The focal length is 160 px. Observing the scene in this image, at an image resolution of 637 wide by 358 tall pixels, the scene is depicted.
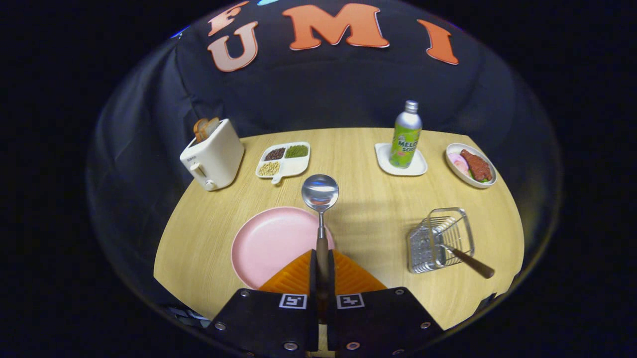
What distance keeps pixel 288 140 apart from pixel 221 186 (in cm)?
32.2

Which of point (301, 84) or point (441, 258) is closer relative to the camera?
point (441, 258)

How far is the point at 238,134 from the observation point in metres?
0.844

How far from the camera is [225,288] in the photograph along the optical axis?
23.2cm

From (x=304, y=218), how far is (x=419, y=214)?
0.253 m

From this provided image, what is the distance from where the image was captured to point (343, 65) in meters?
0.447

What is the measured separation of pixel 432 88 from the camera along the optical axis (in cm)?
42.8

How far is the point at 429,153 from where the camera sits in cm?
43.9

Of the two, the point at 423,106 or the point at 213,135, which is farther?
the point at 423,106

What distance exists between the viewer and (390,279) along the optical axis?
0.228 m

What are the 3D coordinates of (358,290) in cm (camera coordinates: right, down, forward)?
(2.1, 7.0, 7.5)

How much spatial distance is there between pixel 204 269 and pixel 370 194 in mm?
463

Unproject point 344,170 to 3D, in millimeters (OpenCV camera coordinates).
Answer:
(59, -49, 445)

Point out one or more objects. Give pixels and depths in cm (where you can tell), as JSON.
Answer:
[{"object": "table", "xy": [358, 209], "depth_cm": 35.0}, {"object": "toaster", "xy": [213, 156], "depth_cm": 36.7}, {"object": "bottle", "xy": [405, 135], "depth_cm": 32.1}, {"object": "wire holder", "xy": [440, 240]}, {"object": "pink plate", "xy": [271, 243], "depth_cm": 30.4}, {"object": "fork", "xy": [468, 261]}]

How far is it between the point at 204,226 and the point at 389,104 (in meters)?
0.823

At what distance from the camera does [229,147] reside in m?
0.451

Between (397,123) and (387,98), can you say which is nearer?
(397,123)

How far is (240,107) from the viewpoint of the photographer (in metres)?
0.676
